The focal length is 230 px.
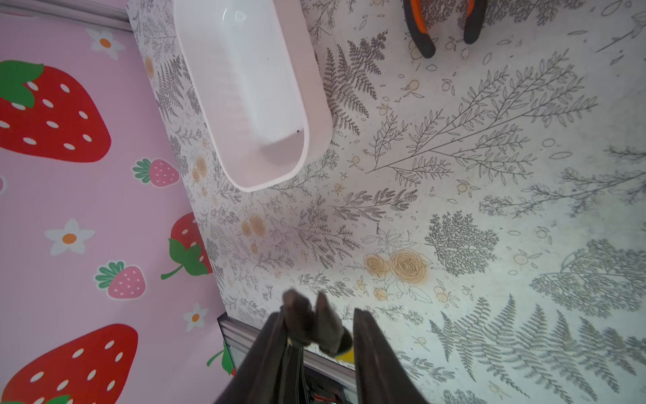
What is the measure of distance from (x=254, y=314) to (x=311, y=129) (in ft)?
1.410

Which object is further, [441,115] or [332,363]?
[332,363]

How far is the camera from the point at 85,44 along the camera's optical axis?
1.602 ft

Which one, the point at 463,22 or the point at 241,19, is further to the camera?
the point at 241,19

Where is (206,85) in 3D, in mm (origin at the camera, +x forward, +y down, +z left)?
(289, -134, 143)

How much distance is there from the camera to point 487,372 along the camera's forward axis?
0.238 m

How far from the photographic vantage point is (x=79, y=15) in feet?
1.548

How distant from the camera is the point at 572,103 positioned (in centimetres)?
15.6

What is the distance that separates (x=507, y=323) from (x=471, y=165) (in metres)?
0.146

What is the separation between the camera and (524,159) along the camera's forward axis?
178 mm

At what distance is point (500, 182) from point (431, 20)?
139 millimetres

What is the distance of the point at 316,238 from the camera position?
0.328m

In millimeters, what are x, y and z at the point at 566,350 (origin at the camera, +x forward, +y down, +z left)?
(195, 123, -215)

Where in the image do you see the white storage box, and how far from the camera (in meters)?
(251,87), 0.318 meters

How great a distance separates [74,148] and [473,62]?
686 mm

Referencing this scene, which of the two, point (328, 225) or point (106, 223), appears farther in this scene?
point (106, 223)

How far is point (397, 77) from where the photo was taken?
21.4cm

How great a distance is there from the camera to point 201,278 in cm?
59.4
